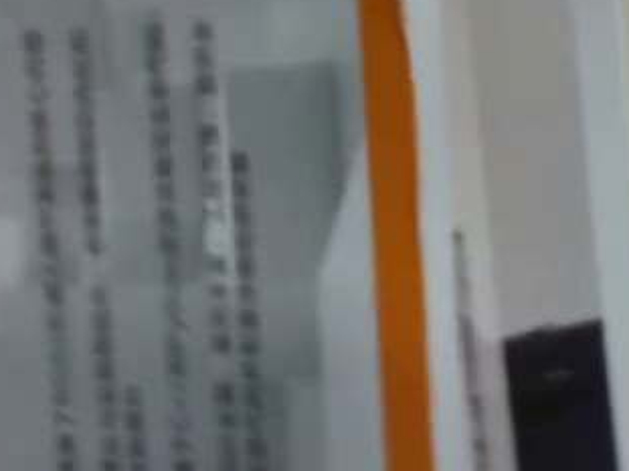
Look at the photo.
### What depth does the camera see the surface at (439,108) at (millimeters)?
216 millimeters

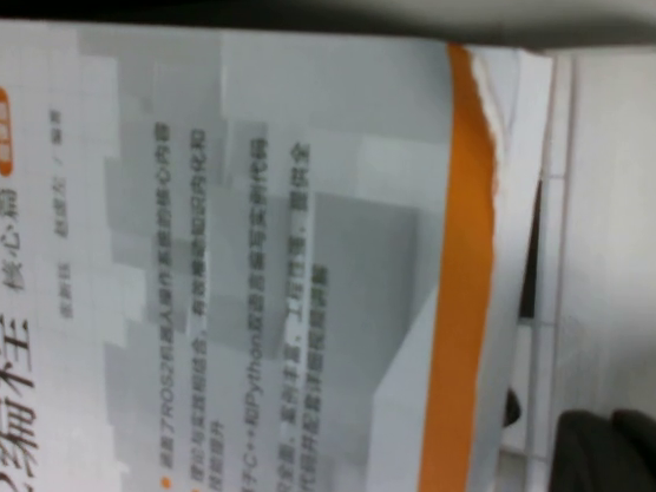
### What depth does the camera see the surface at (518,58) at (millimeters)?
110 millimeters

